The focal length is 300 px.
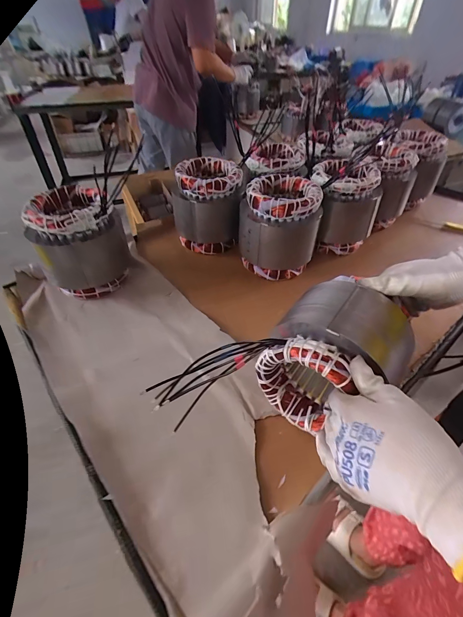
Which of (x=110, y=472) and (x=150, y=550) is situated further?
(x=110, y=472)

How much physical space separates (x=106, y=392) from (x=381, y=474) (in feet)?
1.13

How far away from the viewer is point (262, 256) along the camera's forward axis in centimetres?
56.3

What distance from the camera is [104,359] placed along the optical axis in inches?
18.24

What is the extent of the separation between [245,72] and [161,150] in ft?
2.39

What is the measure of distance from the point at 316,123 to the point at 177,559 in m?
1.75

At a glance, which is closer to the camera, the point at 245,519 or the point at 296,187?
the point at 245,519

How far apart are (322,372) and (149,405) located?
236 millimetres

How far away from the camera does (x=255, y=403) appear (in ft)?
1.33

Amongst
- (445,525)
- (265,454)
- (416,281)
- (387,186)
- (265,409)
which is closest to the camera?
(445,525)

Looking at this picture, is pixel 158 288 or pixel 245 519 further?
pixel 158 288

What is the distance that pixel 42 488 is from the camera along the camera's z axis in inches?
44.00

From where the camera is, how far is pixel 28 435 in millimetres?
1219

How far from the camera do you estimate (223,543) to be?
0.30 meters

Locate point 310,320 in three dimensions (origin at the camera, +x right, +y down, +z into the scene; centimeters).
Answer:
(8.5, 1.3, 32.8)

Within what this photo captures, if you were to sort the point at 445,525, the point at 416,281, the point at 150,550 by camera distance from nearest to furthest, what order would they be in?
the point at 445,525 < the point at 150,550 < the point at 416,281

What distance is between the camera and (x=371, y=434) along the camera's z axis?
0.24 meters

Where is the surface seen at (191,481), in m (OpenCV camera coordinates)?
(-0.045, 0.195, 0.344)

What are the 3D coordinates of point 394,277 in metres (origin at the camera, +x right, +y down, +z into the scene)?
(0.183, -0.035, 0.342)

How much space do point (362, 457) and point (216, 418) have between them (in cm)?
20.0

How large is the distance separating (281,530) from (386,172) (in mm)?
696

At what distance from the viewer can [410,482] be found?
211 millimetres

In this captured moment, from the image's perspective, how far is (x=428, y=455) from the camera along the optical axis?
0.21 meters
